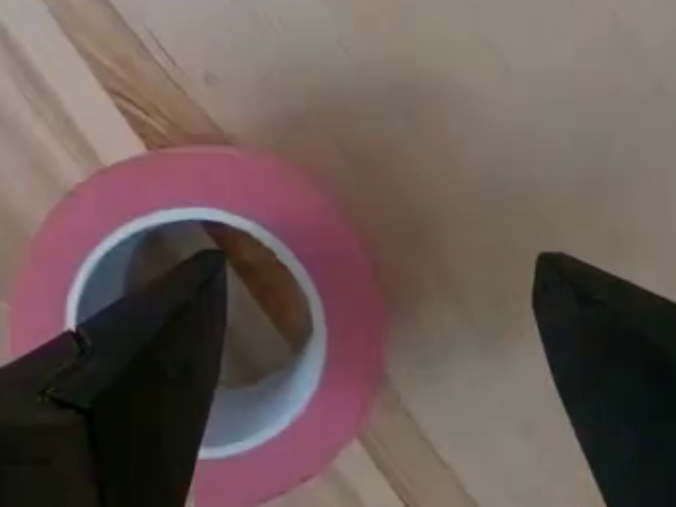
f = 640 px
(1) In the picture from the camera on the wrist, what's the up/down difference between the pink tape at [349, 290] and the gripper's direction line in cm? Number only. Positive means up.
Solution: 0.4
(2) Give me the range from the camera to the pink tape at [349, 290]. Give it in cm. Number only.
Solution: 10.3
